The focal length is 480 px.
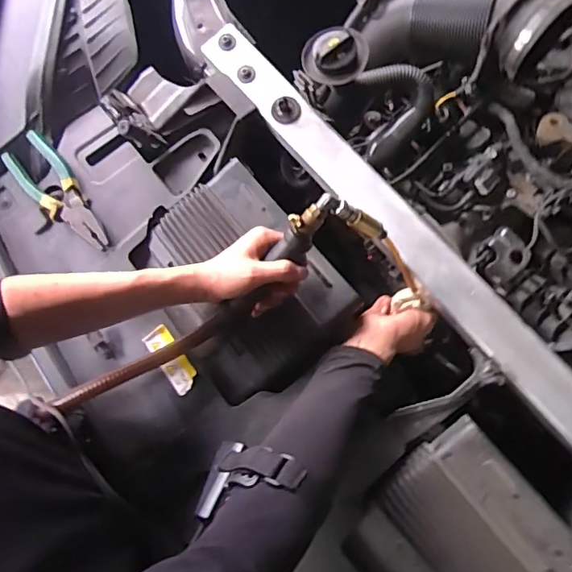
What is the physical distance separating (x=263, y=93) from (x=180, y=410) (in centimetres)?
38.5

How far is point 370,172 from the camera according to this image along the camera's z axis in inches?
21.54

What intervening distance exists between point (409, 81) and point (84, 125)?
1.402 ft

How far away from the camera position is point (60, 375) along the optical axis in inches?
21.99

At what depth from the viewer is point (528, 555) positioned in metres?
0.46

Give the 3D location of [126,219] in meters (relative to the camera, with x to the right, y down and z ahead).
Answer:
(-0.192, -0.081, 0.586)

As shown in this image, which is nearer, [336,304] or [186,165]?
[336,304]

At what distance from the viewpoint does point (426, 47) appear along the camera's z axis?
629 millimetres

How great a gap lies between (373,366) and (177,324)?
227mm

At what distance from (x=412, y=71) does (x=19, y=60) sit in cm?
50.7

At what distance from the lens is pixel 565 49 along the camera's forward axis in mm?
657

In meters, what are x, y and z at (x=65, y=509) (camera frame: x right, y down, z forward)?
(-0.164, 0.167, 0.374)

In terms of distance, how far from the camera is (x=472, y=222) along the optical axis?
2.090 ft

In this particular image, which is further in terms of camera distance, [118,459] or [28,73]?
[28,73]

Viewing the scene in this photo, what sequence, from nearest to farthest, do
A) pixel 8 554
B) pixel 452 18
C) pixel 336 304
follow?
pixel 8 554 < pixel 336 304 < pixel 452 18

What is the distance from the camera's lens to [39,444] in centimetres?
42.0

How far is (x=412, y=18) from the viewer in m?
0.59

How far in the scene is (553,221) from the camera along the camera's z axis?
0.67 metres

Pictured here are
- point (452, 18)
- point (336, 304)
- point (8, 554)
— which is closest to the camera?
point (8, 554)

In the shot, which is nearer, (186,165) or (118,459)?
(118,459)

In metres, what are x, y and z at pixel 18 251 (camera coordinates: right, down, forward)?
(-0.331, -0.043, 0.605)

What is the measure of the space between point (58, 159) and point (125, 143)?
0.08 meters

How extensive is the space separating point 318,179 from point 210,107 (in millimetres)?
167
